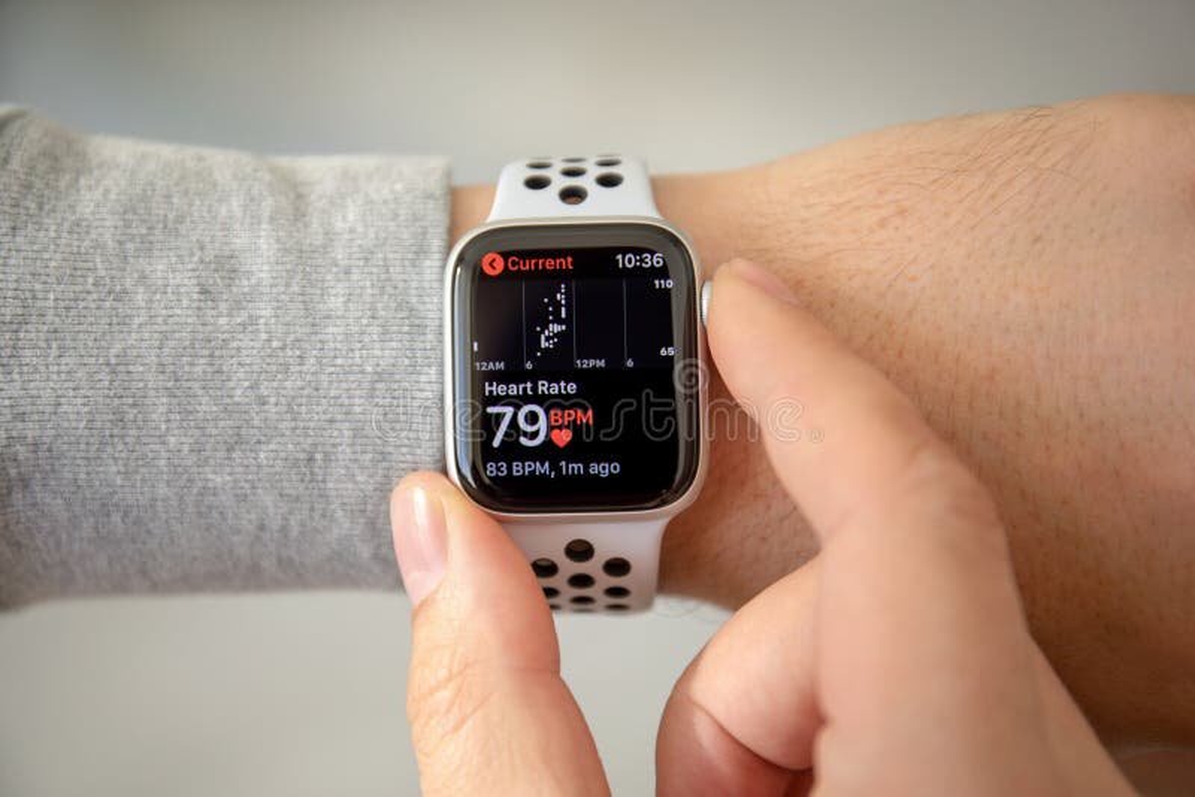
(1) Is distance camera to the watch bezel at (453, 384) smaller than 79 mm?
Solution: No.
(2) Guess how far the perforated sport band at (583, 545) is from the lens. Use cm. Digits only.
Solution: 19.3
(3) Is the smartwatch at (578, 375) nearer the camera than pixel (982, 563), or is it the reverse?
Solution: pixel (982, 563)
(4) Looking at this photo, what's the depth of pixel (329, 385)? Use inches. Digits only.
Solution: 7.5
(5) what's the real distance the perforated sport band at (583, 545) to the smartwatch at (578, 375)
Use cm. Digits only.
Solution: 2.7
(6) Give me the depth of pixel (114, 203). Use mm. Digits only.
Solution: 194
